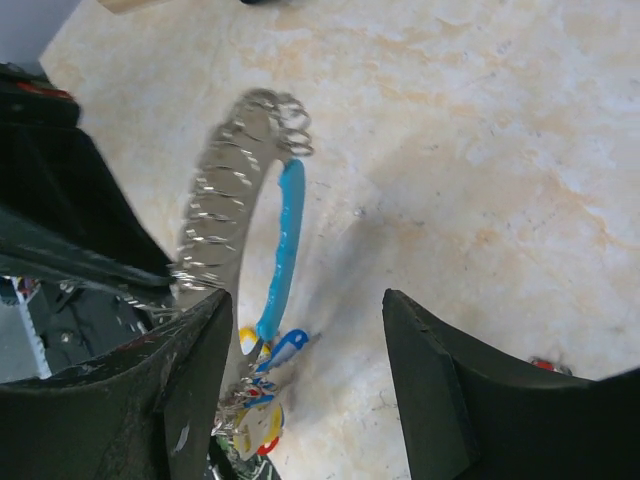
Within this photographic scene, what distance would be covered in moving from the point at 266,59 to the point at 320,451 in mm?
319

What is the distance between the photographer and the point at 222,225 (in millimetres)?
142

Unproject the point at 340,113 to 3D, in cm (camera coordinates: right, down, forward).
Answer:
(1.6, -10.1, 30.4)

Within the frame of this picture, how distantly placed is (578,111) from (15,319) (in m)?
0.55

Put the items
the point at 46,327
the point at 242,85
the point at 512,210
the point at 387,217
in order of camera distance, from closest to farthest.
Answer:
the point at 512,210, the point at 387,217, the point at 242,85, the point at 46,327

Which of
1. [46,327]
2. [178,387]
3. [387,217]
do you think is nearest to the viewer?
[178,387]

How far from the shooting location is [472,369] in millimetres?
73

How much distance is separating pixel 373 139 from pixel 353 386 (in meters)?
0.17

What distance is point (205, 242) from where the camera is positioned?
0.461ft

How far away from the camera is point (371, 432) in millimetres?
245

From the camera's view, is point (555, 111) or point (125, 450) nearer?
point (125, 450)

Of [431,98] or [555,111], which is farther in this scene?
[431,98]

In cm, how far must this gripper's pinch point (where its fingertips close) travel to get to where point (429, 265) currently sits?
12.7

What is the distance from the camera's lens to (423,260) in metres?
0.25

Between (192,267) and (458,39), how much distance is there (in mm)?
250

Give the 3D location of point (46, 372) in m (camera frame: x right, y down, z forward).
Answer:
(-0.267, 0.126, 0.378)

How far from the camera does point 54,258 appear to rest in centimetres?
13.0

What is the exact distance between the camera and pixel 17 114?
14.4 centimetres

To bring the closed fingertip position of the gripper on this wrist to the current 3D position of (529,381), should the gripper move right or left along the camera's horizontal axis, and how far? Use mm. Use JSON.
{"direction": "right", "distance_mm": 38}

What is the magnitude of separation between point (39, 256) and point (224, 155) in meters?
0.07

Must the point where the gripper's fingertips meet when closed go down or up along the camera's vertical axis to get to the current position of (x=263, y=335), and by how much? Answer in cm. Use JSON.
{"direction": "down", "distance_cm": 3.5}

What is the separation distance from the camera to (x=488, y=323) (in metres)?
0.23

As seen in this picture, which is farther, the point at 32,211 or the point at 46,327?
the point at 46,327

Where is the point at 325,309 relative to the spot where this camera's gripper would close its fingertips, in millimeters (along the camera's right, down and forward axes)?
(8, 26, 127)

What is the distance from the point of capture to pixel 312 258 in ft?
0.95

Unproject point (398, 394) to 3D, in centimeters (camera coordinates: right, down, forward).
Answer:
(2.5, 4.7, 12.2)

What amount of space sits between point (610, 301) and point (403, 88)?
190mm
